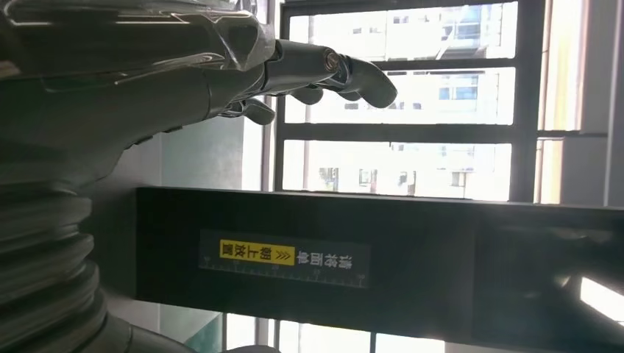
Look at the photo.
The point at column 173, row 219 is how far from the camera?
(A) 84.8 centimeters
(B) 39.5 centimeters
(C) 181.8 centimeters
(B) 39.5 centimeters
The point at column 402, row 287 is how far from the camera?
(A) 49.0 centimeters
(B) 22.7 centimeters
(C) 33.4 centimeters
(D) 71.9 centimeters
(C) 33.4 centimeters
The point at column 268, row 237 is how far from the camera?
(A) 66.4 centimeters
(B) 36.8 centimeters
(B) 36.8 centimeters
